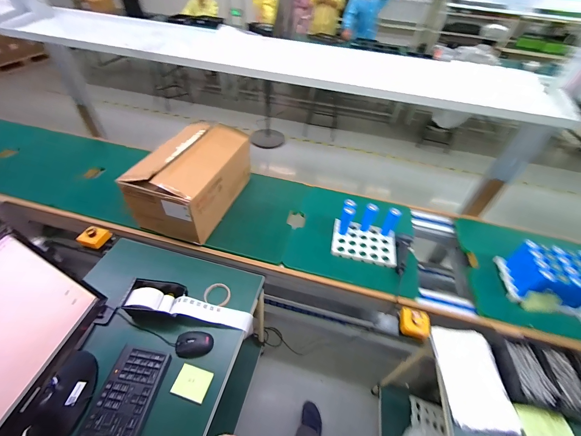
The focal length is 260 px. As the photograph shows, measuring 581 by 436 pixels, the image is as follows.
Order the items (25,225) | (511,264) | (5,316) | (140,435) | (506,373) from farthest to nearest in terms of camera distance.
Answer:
1. (25,225)
2. (511,264)
3. (506,373)
4. (140,435)
5. (5,316)

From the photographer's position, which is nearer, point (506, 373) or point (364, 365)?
point (506, 373)

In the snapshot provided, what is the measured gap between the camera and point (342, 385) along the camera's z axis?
1.305m

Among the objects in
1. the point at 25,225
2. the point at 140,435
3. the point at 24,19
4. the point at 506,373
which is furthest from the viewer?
the point at 25,225

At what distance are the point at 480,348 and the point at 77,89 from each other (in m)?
1.981

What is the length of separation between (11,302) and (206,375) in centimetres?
49.3

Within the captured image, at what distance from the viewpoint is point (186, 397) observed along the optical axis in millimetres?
709

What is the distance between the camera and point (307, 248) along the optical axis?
1040 mm

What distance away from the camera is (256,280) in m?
1.048

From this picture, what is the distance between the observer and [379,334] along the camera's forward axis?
1119 millimetres

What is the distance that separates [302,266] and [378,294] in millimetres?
295

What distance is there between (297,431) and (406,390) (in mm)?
539

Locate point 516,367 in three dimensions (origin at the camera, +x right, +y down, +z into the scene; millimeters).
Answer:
(660, 435, 768)

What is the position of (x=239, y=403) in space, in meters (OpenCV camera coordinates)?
(-0.238, 0.865, 1.227)

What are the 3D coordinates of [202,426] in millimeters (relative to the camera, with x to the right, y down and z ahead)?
(-227, 539, 681)

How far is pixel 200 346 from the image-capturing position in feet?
2.584

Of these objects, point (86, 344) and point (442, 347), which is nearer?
point (86, 344)

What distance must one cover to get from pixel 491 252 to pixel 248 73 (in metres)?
1.151

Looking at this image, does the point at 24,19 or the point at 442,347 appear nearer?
the point at 442,347

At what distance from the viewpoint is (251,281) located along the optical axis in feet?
3.472

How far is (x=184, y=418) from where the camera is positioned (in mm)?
683

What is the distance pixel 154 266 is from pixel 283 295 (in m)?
0.571

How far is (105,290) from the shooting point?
97.5 centimetres
